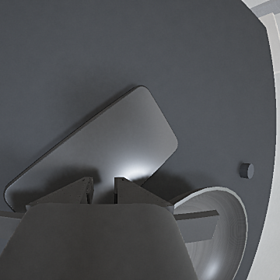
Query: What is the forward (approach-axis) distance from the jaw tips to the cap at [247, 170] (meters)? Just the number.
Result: 0.093
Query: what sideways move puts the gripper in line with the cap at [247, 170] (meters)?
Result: 0.198 to the right
